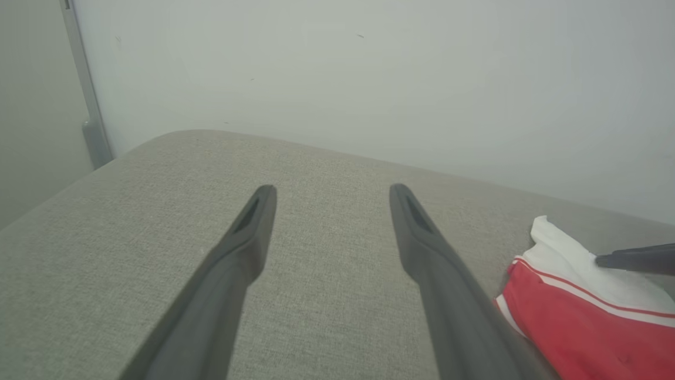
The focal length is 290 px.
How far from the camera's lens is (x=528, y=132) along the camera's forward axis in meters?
0.550

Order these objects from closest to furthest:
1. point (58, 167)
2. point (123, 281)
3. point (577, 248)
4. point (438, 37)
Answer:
point (123, 281), point (577, 248), point (438, 37), point (58, 167)

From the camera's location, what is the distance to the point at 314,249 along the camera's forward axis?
0.272 metres

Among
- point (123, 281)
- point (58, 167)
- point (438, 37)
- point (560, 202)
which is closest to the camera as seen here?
point (123, 281)

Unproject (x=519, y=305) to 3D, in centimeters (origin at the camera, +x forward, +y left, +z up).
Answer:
(22.2, -14.1, -9.0)

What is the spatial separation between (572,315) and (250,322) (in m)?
0.242

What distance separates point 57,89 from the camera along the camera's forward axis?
0.579 meters

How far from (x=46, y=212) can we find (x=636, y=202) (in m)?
0.995

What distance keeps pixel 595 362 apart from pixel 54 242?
43.1 centimetres

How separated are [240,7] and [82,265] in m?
0.491

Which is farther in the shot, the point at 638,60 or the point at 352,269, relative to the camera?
the point at 638,60

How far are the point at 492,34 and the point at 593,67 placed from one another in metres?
0.193

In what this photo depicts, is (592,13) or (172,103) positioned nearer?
(592,13)

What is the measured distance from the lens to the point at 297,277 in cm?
24.4

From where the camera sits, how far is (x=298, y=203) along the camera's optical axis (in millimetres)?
324

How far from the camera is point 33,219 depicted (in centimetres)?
27.0

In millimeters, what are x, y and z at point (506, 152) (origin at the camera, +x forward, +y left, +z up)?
(579, -348, 76)

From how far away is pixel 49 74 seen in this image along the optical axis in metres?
0.552

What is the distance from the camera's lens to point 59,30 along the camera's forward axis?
1.782ft

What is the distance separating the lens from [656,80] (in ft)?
1.515

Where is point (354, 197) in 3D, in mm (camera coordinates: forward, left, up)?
(351, -19, -8)

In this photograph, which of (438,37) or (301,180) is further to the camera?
(438,37)

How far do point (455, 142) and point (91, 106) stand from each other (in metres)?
0.845
